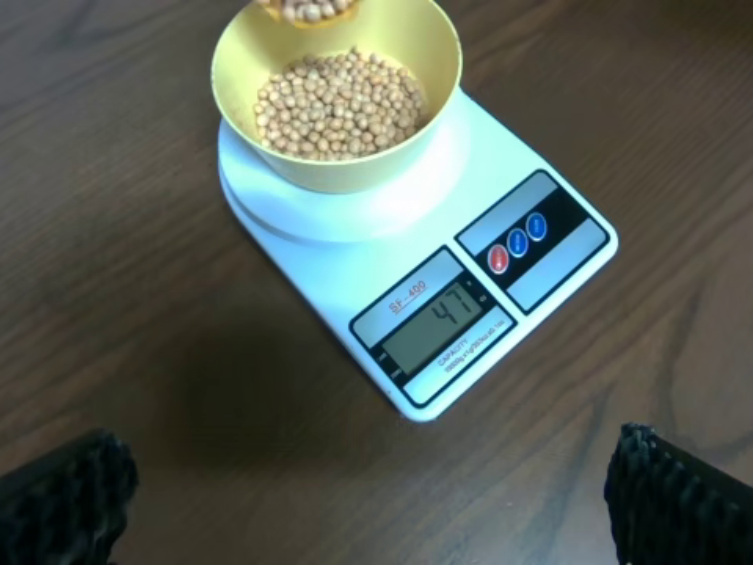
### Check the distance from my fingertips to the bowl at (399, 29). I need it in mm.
245 mm

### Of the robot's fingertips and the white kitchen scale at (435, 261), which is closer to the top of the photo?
The white kitchen scale at (435, 261)

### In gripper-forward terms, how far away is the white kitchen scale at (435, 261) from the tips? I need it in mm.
173 mm

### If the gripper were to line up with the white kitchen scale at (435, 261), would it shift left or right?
Right

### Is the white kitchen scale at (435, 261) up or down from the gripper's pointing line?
Down

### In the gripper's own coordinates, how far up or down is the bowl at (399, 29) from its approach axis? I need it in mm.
Up 75 mm

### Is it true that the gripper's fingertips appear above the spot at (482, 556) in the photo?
Yes

